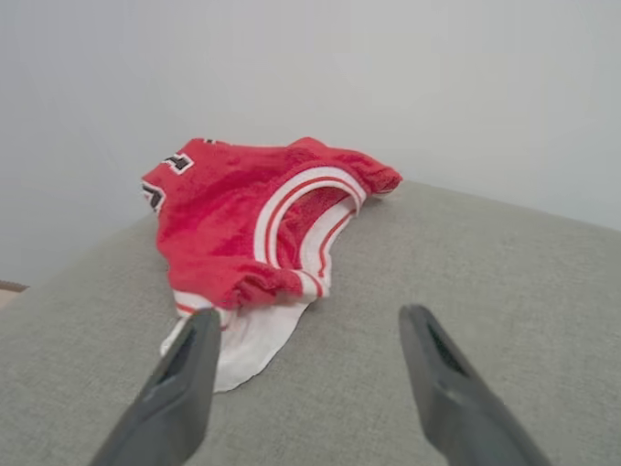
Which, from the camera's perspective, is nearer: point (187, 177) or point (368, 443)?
point (368, 443)

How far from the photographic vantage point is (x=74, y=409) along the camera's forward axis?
228 mm

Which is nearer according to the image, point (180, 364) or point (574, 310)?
point (180, 364)

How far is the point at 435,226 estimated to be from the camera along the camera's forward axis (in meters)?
0.394

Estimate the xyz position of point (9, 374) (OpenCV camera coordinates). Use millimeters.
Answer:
(-169, 79, 247)

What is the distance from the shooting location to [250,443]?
0.703 ft

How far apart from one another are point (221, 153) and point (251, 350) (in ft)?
0.519

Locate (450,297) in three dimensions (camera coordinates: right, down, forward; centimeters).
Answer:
(9.5, 4.4, 30.6)

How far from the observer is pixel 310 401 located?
234mm

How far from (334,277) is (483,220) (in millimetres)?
174

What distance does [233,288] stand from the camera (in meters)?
0.264

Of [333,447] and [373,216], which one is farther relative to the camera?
[373,216]

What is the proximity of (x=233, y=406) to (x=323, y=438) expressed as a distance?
4.9 centimetres

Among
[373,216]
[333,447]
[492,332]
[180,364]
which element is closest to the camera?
[180,364]

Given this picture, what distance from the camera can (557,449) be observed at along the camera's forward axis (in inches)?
8.46

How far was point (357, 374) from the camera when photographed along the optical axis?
0.247 m

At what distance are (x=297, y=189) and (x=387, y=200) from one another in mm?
126

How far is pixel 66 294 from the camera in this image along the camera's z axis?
304mm

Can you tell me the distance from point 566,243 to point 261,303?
0.895 ft

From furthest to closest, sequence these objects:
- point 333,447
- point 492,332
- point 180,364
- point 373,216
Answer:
point 373,216 > point 492,332 > point 333,447 > point 180,364

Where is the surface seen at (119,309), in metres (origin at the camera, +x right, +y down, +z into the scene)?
(-0.124, 0.050, 0.290)

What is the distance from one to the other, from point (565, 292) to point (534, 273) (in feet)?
0.086

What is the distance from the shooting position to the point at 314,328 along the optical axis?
0.275m
